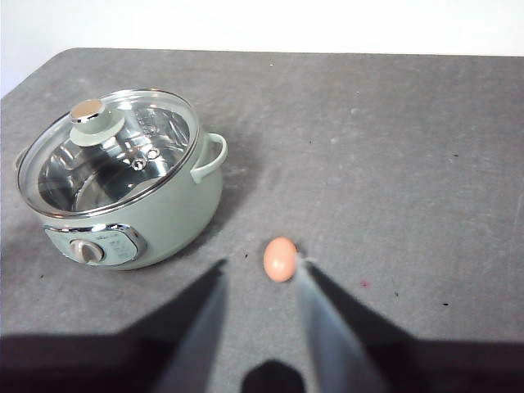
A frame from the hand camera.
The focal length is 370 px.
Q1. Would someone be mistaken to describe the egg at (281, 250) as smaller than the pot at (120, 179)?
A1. no

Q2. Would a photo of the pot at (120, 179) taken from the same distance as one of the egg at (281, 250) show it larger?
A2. yes

